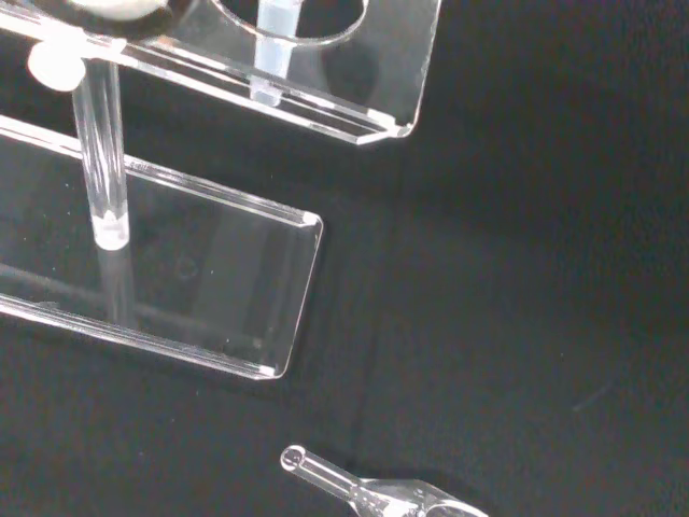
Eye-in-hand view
i need the depth for point (98, 363)
Give it in m. Reply in plain English. Answer: From the lens, point (98, 363) is about 0.302 meters away.
Does point (614, 38) or point (554, 238) sit farther from the camera? Reply in plain English. Answer: Of point (614, 38) and point (554, 238), the camera is farther from point (614, 38).
At what distance from the camera does point (81, 452) appear in m? Reply in plain English. Answer: The distance from the camera to point (81, 452) is 0.284 meters.
I need to know if point (53, 495) is closer than 0.1 meters to the camera. True or false? Answer: False.
In this picture, how far from the camera is point (351, 36) in m? Reply in plain English. Answer: From the lens, point (351, 36) is about 0.175 meters away.
How far does the camera sit from point (470, 434) in m? Reply in plain English. Answer: The distance from the camera to point (470, 434) is 0.333 meters.
